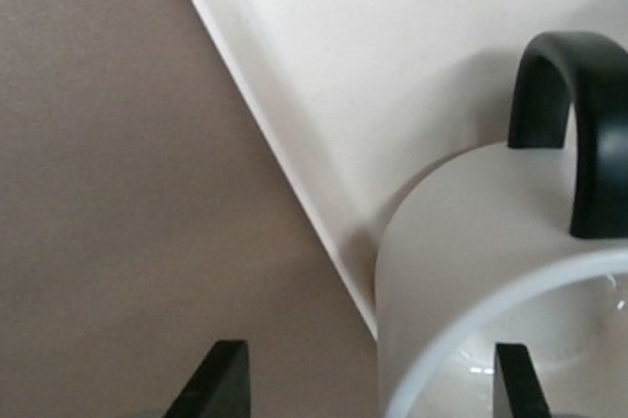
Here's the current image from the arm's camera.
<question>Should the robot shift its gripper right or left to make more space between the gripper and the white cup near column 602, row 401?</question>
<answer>left</answer>
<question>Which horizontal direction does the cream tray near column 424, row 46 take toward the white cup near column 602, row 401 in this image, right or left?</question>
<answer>right</answer>
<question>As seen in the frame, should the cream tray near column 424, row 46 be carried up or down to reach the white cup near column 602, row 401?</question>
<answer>down</answer>
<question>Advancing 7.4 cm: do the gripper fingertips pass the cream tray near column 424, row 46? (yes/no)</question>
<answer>yes</answer>
